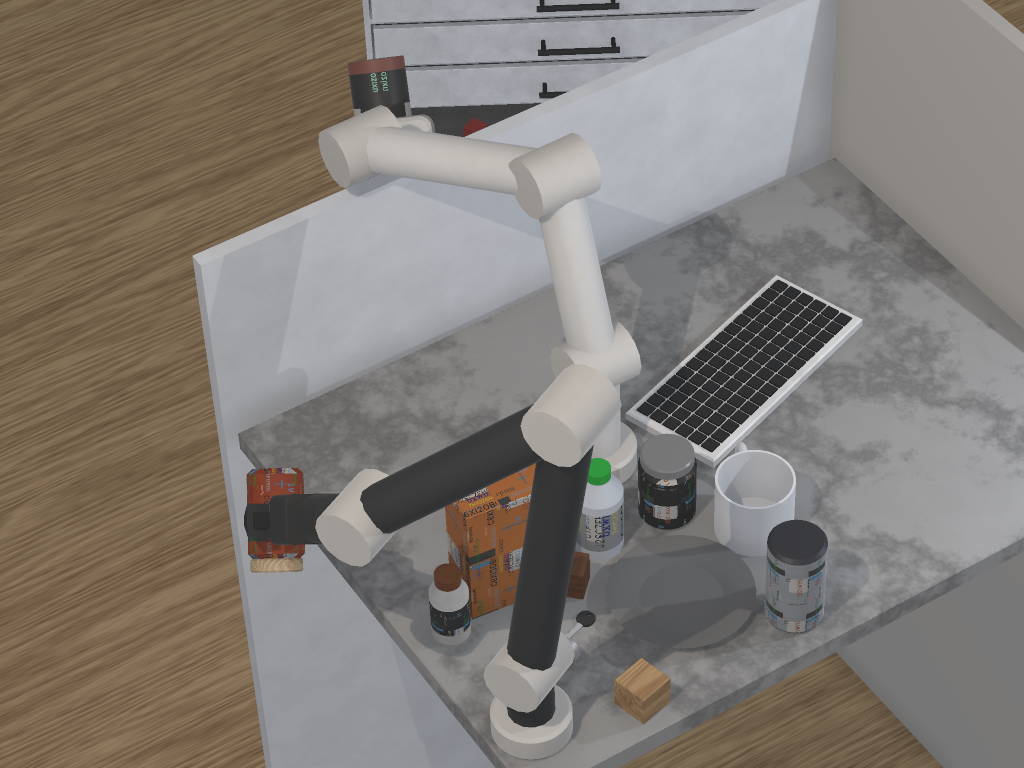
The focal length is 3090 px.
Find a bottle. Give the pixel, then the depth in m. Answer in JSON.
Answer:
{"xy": [449, 605], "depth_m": 3.381}

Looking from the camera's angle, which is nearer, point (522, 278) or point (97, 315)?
point (522, 278)

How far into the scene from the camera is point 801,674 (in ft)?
14.99

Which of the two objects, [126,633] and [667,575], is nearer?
[667,575]

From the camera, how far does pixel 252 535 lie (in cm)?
327.5

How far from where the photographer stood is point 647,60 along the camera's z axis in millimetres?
3719

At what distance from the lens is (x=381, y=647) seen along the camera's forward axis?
4.12 meters

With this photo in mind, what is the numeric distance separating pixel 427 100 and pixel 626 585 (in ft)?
6.63

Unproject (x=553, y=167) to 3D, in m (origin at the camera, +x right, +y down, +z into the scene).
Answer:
(0.045, -0.234, 3.346)

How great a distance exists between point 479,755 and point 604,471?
106.8 cm

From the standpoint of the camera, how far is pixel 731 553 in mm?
3492

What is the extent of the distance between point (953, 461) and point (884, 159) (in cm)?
46.4

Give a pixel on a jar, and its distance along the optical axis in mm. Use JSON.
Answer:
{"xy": [667, 481], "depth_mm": 3479}

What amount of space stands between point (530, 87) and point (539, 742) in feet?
7.28

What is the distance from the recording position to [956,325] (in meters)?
3.76

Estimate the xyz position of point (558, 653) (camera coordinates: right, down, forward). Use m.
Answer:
(0.049, 0.283, 3.250)

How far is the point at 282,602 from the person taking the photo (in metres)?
3.94

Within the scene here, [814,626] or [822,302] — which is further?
[822,302]

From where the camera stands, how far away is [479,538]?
336.5cm
